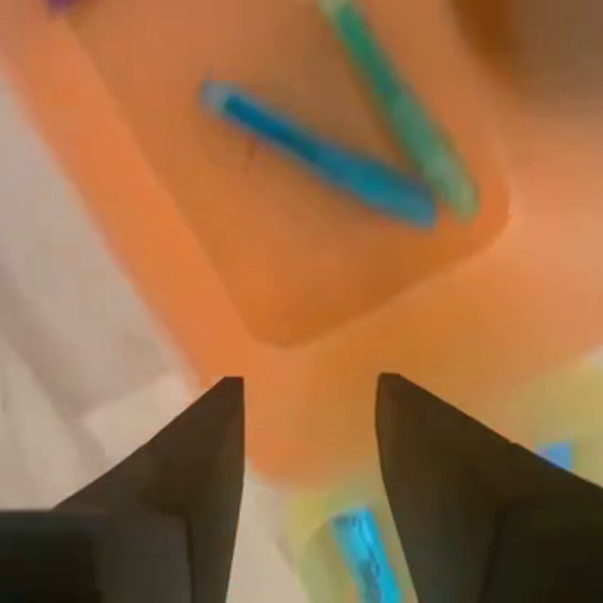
Q1. As pictured, are the gripper fingers to the right or the left of the green marker at (401,104)?
A1. left

Q2. Gripper fingertips to the blue marker at (317,153), straight line: at most 2 inches? (Y/N)
A2. N

Q3. Which vertical direction in the image takes the gripper away from the green marker at (401,104), down or up?
A3. down

